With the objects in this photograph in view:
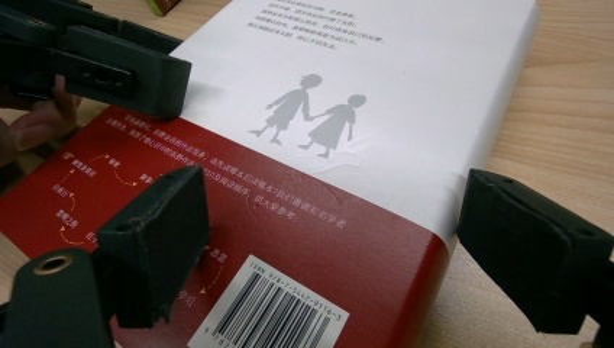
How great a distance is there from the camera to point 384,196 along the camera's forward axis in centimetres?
9.1

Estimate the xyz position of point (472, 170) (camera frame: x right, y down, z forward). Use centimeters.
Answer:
(4.5, -0.1, 8.5)

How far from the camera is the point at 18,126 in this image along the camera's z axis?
0.478 ft

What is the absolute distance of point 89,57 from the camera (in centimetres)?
10.9

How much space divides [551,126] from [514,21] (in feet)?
0.187

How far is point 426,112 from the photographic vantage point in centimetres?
10.6

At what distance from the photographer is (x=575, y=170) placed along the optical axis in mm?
140

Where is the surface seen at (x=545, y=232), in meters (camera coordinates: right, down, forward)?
(0.048, 0.012, 0.062)

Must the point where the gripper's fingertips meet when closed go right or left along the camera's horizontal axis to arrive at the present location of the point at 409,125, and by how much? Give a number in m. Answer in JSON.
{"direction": "right", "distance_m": 0.025}

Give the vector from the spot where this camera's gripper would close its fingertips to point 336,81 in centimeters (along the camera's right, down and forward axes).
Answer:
(0.3, -4.2, 1.0)

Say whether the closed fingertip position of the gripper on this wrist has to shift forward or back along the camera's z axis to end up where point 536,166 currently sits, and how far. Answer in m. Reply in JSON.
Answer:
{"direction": "forward", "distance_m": 0.031}

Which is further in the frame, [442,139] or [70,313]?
[442,139]

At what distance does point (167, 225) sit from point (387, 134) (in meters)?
0.071

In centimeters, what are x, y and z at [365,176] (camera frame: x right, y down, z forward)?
(1.8, 0.1, 9.5)

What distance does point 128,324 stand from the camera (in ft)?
0.207

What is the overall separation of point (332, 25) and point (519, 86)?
109 millimetres

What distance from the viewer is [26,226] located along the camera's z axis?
106mm

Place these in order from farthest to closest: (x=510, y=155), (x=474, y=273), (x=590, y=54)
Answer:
1. (x=590, y=54)
2. (x=510, y=155)
3. (x=474, y=273)

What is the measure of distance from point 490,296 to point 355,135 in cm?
7.9

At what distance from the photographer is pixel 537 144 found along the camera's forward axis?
150 millimetres

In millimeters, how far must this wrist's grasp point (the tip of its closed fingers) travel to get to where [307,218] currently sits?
24

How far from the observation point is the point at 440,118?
0.104 m

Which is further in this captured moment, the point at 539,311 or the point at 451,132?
the point at 451,132

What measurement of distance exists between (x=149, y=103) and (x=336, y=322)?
0.101m

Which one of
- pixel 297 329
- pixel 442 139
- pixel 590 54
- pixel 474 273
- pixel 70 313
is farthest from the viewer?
pixel 590 54

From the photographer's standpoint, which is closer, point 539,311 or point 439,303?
point 539,311
